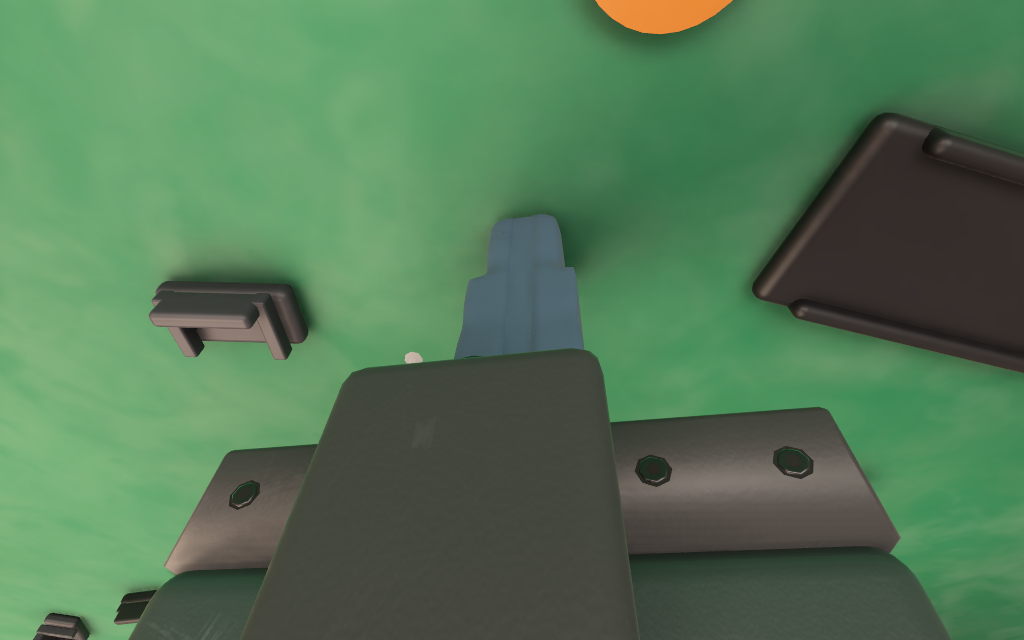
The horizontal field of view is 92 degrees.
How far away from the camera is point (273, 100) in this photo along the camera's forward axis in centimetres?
12.9

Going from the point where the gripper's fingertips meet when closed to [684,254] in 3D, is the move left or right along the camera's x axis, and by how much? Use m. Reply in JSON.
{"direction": "right", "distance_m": 0.048}

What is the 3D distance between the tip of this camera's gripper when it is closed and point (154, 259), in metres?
0.125

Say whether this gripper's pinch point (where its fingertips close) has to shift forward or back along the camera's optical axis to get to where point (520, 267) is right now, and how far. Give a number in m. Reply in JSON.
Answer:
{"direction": "back", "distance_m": 0.029}

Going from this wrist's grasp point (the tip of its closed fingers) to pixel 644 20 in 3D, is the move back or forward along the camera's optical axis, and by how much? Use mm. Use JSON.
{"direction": "back", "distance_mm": 48}

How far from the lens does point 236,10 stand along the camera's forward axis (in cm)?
11.6

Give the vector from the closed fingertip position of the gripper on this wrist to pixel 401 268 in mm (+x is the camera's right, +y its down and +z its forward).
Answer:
(-42, 4, 5)

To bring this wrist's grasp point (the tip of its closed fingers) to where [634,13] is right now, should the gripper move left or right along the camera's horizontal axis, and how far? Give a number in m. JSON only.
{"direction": "right", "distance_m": 0.021}

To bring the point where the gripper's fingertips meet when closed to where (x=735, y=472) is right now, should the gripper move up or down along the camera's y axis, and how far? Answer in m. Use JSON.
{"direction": "down", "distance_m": 0.041}

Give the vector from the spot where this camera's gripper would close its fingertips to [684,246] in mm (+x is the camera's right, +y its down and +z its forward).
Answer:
(48, -2, -4)

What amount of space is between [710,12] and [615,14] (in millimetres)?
20

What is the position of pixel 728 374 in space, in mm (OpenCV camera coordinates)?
(83, 21, 189)

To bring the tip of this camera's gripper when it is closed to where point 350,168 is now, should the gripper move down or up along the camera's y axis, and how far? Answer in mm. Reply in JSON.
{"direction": "up", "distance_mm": 22}

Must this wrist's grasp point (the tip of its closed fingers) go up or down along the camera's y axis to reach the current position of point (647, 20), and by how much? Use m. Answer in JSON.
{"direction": "up", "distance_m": 0.045}

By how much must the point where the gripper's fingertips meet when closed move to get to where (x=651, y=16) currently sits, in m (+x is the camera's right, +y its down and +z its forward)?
(0.025, -0.046, -0.049)

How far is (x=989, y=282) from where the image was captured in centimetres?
14.7

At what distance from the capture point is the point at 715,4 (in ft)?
0.348

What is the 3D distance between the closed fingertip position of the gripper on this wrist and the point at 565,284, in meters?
0.042
